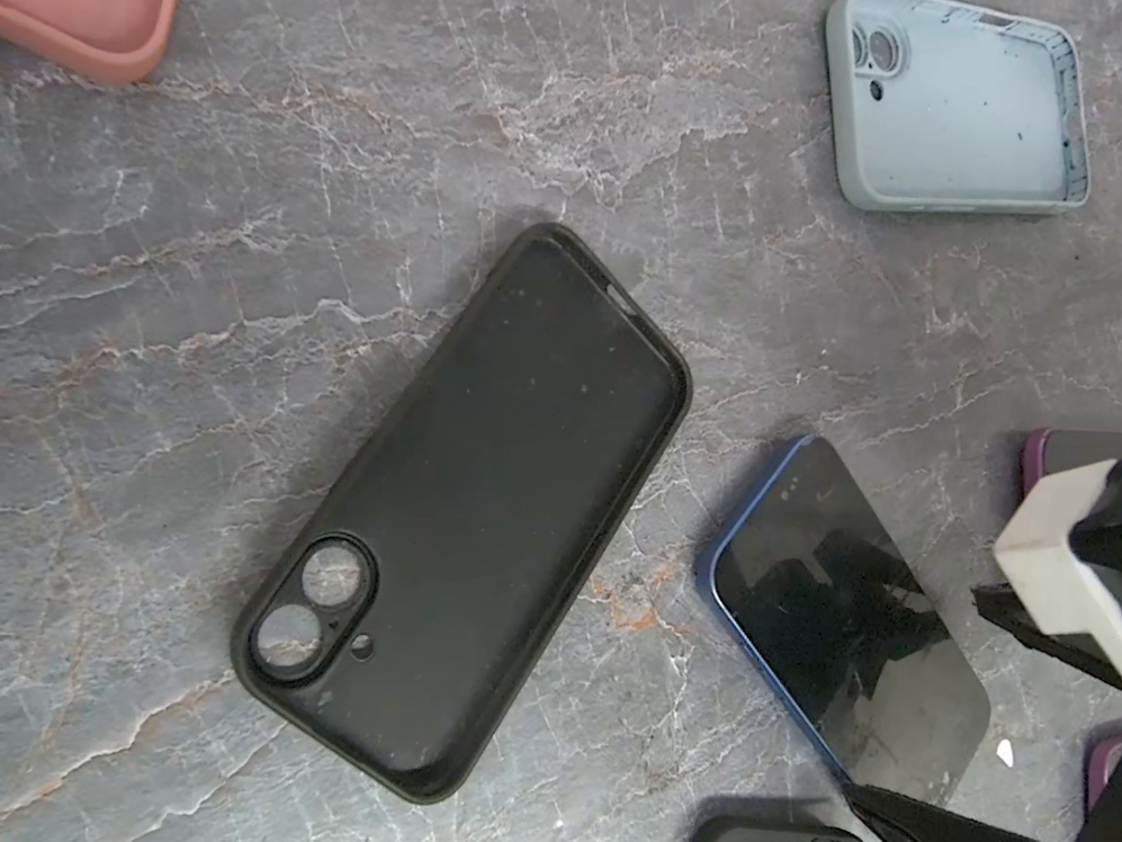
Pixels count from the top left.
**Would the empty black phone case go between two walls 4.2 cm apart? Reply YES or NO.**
NO

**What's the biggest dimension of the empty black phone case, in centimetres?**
Approximately 15.5 cm

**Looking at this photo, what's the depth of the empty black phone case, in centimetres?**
Approximately 21.6 cm

